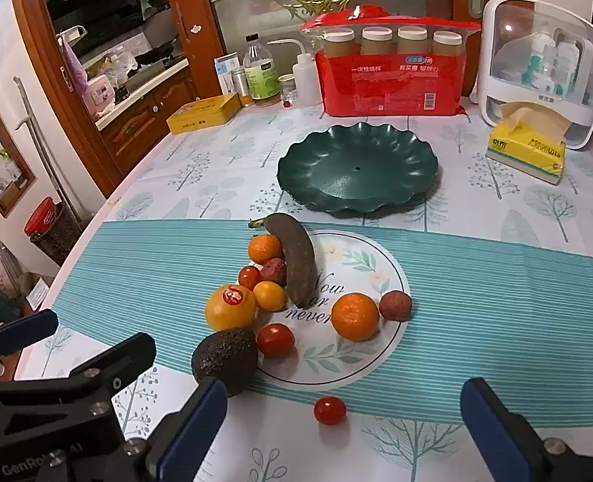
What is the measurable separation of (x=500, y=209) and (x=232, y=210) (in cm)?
39.2

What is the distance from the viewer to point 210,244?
43.4cm

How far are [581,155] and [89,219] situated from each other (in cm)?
199.9

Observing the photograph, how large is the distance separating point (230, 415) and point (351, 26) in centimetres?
62.3

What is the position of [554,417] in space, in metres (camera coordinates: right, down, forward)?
(0.236, 0.156, 0.181)

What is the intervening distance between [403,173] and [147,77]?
176.1 centimetres

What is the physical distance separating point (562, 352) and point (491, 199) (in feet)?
0.787

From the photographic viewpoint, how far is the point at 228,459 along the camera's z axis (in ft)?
0.769

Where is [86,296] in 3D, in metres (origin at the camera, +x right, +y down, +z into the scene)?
(-0.356, 0.074, 0.436)

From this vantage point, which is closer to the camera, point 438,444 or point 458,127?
point 438,444

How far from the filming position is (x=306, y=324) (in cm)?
31.5

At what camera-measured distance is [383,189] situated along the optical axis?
428mm

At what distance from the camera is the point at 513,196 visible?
1.249 feet

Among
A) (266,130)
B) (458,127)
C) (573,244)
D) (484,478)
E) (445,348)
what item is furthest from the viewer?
(266,130)

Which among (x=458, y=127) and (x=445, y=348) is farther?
(x=458, y=127)

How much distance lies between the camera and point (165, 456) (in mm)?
66

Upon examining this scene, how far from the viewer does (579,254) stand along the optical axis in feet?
0.946

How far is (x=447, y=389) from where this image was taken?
0.235 meters

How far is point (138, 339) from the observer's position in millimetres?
130

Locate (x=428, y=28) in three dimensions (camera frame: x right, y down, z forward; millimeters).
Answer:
(220, -411, 451)

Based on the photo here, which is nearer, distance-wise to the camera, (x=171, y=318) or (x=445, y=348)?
(x=445, y=348)

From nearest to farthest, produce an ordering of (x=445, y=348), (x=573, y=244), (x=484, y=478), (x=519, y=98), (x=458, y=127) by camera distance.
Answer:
(x=484, y=478) < (x=445, y=348) < (x=573, y=244) < (x=519, y=98) < (x=458, y=127)

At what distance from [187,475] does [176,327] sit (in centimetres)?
30.1
